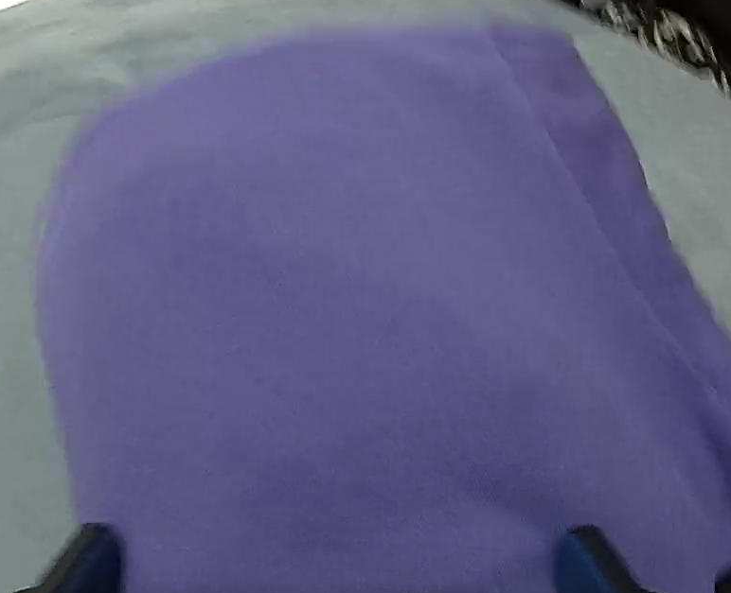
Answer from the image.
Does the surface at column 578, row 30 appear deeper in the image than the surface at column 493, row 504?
Yep

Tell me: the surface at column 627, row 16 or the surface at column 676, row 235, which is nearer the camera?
surface at column 676, row 235

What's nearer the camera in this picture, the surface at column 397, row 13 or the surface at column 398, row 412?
surface at column 398, row 412

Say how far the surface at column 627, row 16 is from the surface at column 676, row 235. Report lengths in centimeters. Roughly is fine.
75

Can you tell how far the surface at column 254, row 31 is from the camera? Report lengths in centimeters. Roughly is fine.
55

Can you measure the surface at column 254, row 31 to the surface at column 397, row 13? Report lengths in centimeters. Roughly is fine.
15

